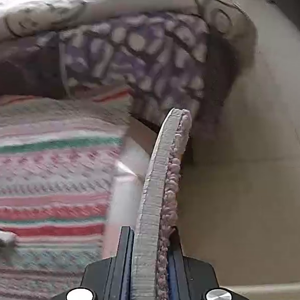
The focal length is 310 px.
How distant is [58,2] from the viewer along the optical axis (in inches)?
25.12

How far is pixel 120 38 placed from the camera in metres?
0.554

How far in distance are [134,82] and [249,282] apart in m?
0.414

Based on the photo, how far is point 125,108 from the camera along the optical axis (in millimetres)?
544

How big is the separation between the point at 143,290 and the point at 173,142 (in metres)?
0.068

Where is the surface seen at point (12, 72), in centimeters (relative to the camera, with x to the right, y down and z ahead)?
(-28.6, -16.5, 60.3)

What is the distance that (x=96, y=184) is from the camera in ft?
1.264

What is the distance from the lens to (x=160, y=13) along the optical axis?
0.565 metres

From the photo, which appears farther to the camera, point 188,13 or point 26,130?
point 188,13

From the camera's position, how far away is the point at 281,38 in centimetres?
121.5

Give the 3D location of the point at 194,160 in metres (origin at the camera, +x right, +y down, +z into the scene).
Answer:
(0.108, 0.025, 0.768)

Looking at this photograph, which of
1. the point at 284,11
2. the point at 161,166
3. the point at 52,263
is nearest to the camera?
the point at 161,166

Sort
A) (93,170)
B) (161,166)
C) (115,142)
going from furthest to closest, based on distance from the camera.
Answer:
(115,142) > (93,170) > (161,166)

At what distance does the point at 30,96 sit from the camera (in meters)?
0.598

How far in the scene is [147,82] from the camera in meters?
0.544

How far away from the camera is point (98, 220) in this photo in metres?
0.340

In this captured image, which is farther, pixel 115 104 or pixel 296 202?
pixel 296 202

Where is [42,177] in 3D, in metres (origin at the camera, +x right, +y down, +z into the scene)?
(-0.147, 0.037, 0.412)

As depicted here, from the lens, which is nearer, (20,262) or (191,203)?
(20,262)

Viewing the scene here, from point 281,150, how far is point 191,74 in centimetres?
34.1

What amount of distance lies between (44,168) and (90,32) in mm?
295

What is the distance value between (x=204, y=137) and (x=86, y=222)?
12.97 inches

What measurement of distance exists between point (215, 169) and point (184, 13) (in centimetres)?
36.2
